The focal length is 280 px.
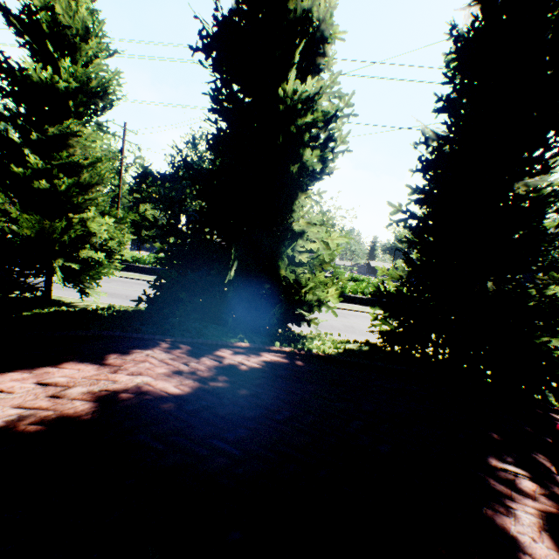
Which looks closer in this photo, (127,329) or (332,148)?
(127,329)

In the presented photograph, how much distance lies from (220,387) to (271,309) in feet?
8.82

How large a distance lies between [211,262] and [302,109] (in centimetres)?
391

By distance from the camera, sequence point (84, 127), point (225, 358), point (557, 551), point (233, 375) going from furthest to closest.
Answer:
point (84, 127)
point (225, 358)
point (233, 375)
point (557, 551)

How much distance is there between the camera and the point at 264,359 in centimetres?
471

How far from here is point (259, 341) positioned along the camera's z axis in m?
5.58

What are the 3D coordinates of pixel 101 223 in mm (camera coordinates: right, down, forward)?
(-4742, -1503, 7457)

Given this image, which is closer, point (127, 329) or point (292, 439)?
point (292, 439)

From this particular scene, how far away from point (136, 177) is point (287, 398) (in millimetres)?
90086

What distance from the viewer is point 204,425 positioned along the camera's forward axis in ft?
8.47

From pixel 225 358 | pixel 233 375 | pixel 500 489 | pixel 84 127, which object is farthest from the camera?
pixel 84 127

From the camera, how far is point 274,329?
5555mm

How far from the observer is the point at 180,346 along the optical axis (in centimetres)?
447

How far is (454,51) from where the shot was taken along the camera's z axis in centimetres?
673

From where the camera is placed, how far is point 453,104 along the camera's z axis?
21.5 ft

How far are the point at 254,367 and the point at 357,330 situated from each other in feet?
37.2

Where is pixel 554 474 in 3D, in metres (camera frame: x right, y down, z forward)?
(3.12, 2.22, 3.17)

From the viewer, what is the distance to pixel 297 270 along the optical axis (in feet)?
21.4

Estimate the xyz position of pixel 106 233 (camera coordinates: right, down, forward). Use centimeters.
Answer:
(-474, -125, 764)

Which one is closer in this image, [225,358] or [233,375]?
[233,375]

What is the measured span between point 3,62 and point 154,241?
221 inches

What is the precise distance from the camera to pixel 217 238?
6.91 metres

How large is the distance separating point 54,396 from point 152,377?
890 mm
